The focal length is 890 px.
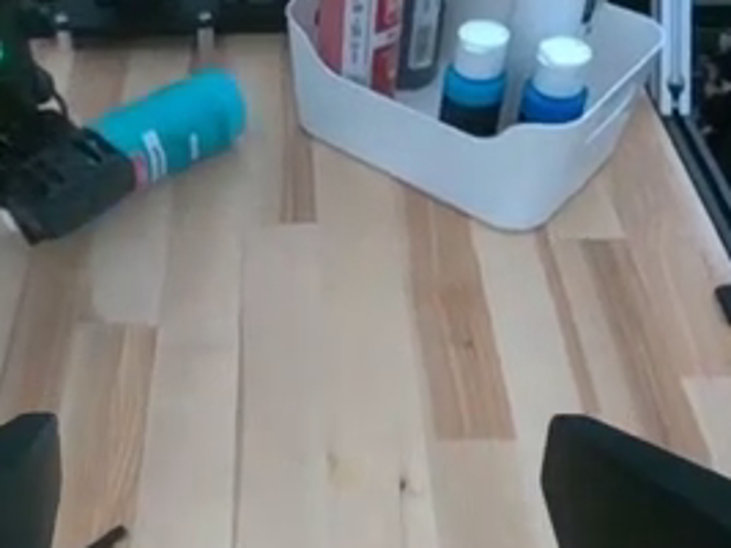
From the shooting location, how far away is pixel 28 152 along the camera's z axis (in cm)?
43.0

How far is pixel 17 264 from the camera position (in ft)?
1.614

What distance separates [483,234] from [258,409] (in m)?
0.181

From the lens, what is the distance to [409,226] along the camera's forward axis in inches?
21.12

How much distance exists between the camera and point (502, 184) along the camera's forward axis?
0.513m

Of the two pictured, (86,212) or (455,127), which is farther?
(455,127)

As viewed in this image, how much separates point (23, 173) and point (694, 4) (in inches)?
20.48

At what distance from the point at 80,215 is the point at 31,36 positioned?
0.964 ft

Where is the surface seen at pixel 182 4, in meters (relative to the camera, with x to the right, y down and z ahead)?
(-0.139, -0.202, 0.658)

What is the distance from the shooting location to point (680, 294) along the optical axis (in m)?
0.511

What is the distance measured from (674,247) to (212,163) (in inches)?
11.11

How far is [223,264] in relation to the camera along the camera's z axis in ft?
1.652

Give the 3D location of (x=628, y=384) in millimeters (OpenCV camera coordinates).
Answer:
(129, 56, 462)

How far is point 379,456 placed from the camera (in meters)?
0.421

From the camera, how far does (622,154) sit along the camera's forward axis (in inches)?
23.53

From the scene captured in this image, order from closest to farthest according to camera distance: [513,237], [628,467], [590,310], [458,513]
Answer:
[628,467]
[458,513]
[590,310]
[513,237]

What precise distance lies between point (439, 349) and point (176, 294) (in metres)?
0.146

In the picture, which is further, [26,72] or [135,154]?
[135,154]

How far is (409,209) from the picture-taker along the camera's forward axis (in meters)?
0.549

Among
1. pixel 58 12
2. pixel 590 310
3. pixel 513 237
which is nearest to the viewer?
pixel 590 310

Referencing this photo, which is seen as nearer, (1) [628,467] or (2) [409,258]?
(1) [628,467]

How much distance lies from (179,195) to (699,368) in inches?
12.11

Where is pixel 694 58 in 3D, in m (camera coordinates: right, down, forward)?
(0.255, -0.169, 0.746)
